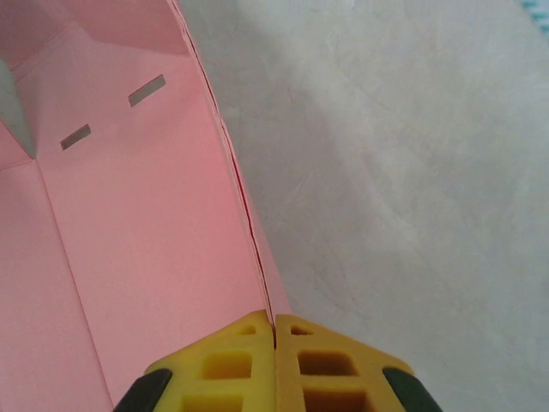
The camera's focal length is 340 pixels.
From the viewpoint of this photo, the point at (458, 48) is 23.1 cm away.
The z-distance from the camera to the point at (168, 278) is 15.0 cm.
Along the optical axis, the point at (509, 97) lies beyond the point at (413, 304) by 4.1 cm.
The photo places the point at (160, 190) at a depth of 15.6 cm.
